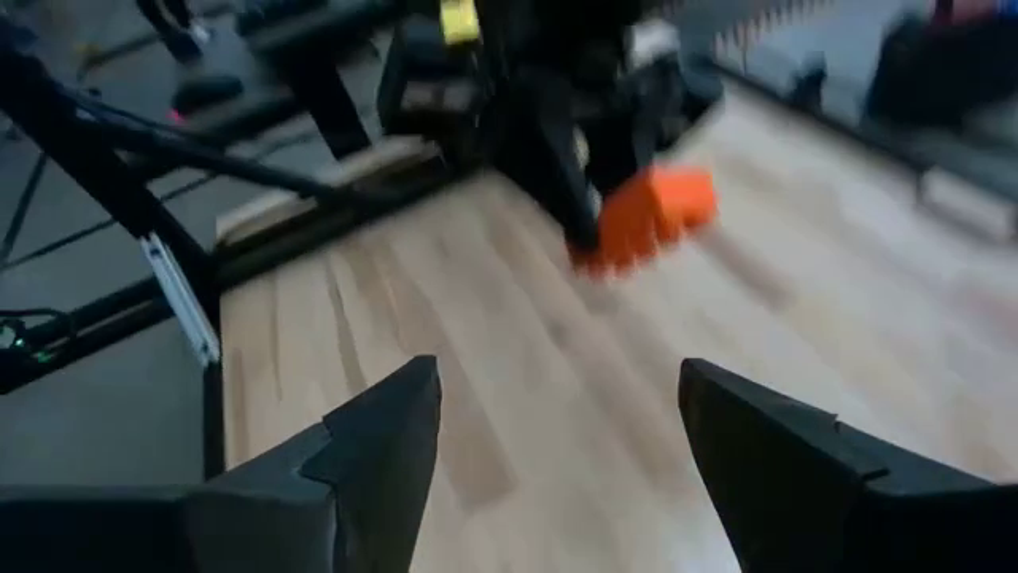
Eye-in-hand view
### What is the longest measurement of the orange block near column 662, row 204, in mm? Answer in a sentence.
The real-world length of the orange block near column 662, row 204 comes to approximately 70 millimetres.

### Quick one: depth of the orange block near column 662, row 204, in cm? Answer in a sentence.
The estimated depth of the orange block near column 662, row 204 from the camera is 20.3 centimetres.

